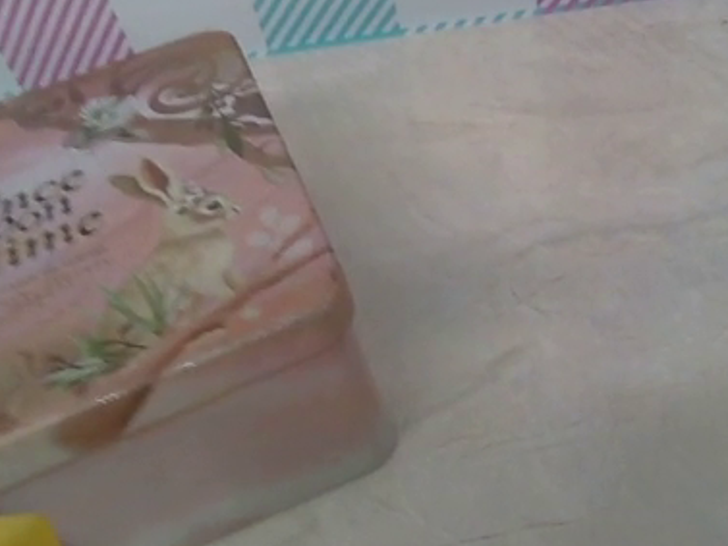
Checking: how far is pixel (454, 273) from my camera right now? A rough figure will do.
32 cm or so.
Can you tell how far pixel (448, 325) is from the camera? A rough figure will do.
Pixel (448, 325) sits about 30 cm away.
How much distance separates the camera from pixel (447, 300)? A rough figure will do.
Somewhere near 31 cm.
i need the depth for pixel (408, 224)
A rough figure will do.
Its depth is about 34 cm.
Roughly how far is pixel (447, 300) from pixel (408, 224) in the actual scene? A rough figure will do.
Estimated: 5 cm.
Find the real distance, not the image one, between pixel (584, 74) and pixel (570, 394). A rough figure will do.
Around 20 cm.
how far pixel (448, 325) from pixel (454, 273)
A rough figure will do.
Estimated: 3 cm.
